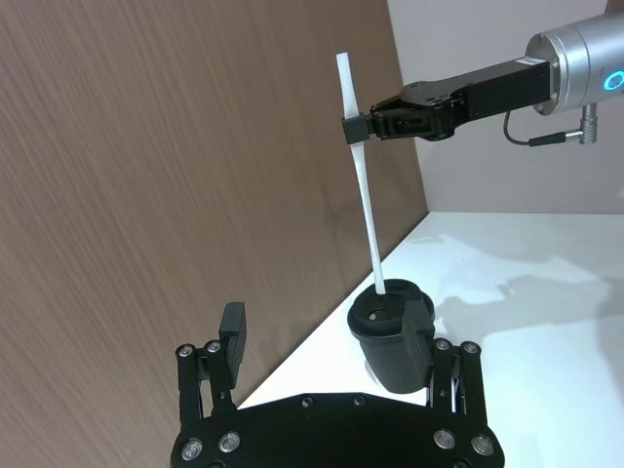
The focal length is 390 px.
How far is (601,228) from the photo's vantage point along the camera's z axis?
58.7 centimetres

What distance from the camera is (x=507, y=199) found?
0.702 metres

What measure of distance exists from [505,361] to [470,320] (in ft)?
0.256

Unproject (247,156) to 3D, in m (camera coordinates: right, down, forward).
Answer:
(-0.077, -0.095, 0.461)

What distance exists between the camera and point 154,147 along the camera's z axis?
376mm

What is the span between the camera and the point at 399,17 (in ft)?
2.163

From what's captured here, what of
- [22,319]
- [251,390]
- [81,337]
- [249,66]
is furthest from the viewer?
[251,390]

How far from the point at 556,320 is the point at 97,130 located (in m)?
0.531

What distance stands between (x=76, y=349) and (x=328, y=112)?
1.416 ft

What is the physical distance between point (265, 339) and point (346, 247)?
20.3cm

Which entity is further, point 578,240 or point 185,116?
point 578,240

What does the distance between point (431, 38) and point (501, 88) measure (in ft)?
1.508

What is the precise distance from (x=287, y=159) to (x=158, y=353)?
0.921 feet

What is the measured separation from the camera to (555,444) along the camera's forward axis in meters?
0.330

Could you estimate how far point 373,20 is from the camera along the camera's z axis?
0.634 metres

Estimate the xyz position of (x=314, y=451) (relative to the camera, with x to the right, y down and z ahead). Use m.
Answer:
(0.001, 0.065, 0.114)

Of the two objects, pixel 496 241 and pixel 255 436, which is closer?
pixel 255 436

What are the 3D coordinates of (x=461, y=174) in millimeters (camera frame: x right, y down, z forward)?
(287, -118, 729)

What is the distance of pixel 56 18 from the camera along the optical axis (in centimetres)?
30.8

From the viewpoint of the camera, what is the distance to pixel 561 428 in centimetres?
34.0

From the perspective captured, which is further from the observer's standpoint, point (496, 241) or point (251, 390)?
point (496, 241)

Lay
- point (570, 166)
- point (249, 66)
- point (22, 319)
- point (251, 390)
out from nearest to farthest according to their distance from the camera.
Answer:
point (22, 319) < point (249, 66) < point (251, 390) < point (570, 166)

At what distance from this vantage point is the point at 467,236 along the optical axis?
0.683 meters
